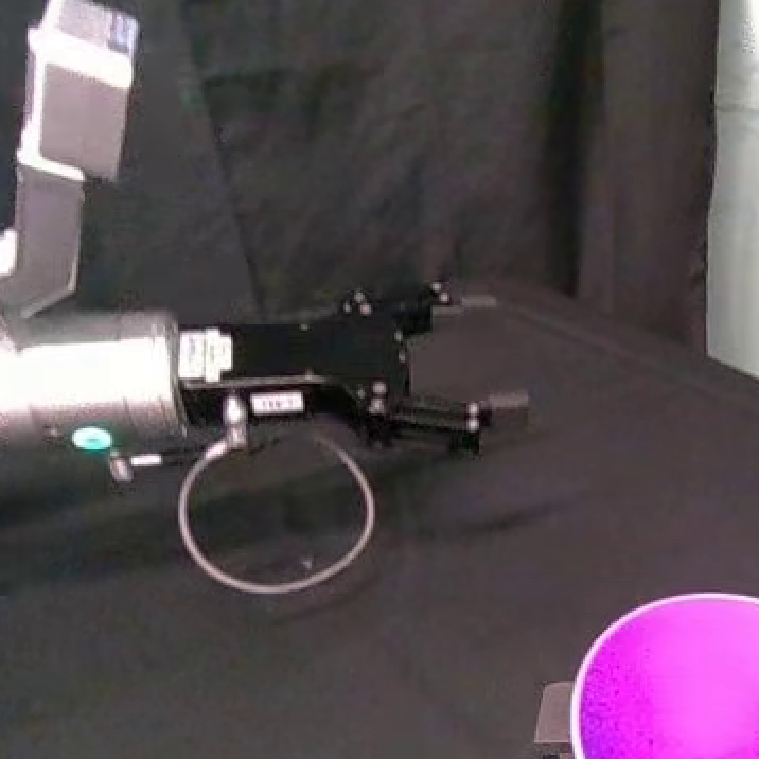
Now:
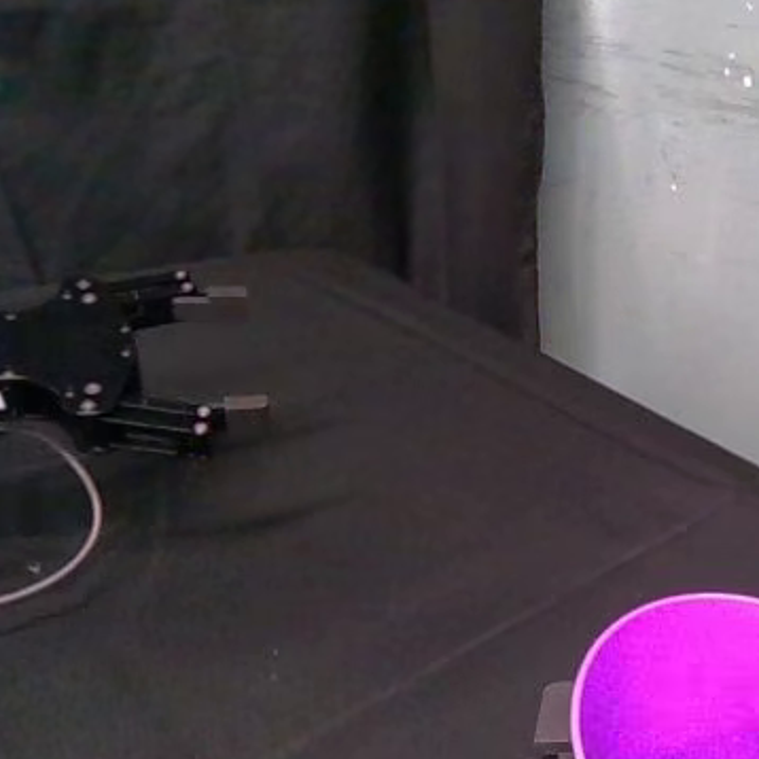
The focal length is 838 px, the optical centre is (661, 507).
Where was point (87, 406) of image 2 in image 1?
[377, 404]
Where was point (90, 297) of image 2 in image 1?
[366, 308]
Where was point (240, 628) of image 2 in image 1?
[500, 618]
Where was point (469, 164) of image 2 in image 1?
[640, 192]
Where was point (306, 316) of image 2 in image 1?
[501, 338]
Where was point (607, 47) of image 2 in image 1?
out of view
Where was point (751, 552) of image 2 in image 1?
out of view
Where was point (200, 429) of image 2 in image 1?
[472, 425]
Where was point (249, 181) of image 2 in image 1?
[441, 216]
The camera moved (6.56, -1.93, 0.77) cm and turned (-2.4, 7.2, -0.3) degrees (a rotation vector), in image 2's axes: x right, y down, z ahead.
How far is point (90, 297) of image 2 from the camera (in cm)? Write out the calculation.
In image 1: (366, 308)
Lens distortion: too large to triangulate
Depth: about 37.7 cm
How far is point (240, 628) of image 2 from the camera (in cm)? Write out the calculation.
In image 1: (500, 618)
Lens distortion: small
Without the rotation = (500, 618) rotated by (2.4, -7.2, 0.3) degrees = (388, 584)
Parallax in x = 388 - 240 = 148 px
Pixels from centre = 388 - 661 = -273 px
Depth = (focal length * move right - pixels from centre * move ahead) / parallax = (838 * 6.56 - (-273) * 0.77) / 148 = (5497.28 - (-210.21)) / 148 = 5707.49 / 148 = 38.6 cm
